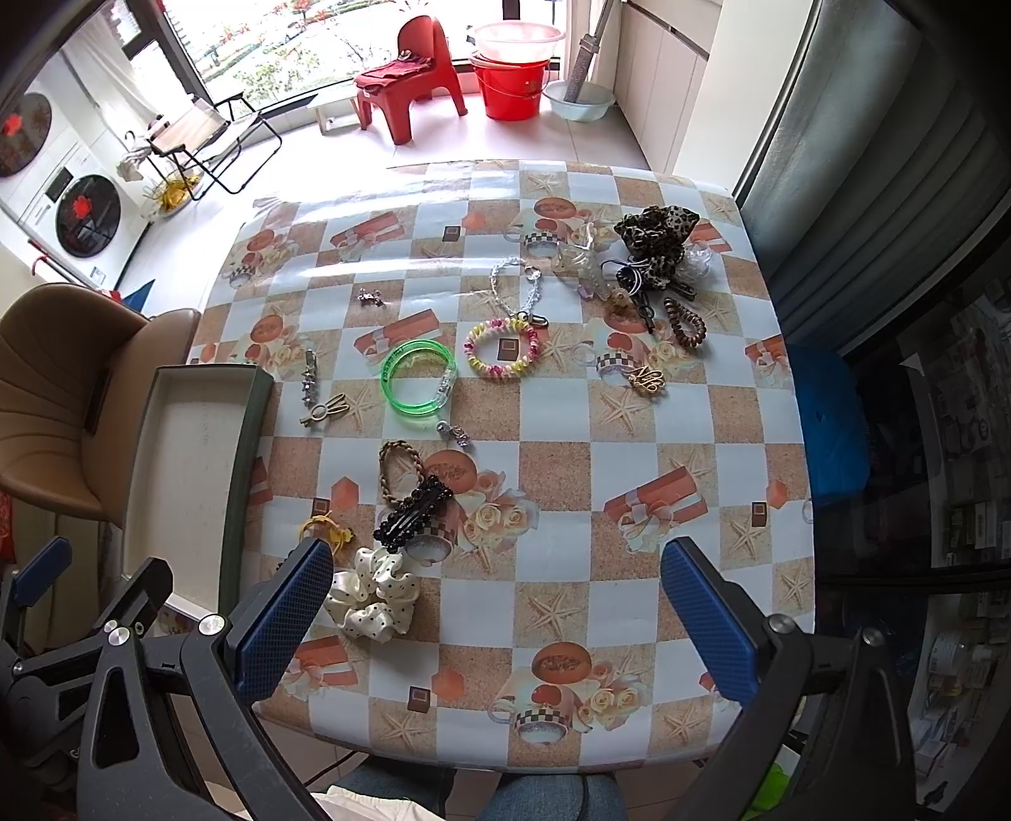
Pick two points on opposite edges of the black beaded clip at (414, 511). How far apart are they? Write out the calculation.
Physical span ≈ 8.0 cm
Edge pixels: (383, 547), (441, 481)
Apparent span = sqrt((441 - 383)^2 + (547 - 481)^2) = 88 px
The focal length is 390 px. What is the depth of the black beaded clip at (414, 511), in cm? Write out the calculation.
Distance = focal length * physical span / apparent span = 390 * 8.0 / 88 = 35.5 cm
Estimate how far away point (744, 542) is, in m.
0.316
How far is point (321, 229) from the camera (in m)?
0.448
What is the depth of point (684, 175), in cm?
64.1
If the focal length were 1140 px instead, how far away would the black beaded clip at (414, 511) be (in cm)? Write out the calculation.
Distance = focal length * physical span / apparent span = 1140 * 8.0 / 88 = 103.6 cm
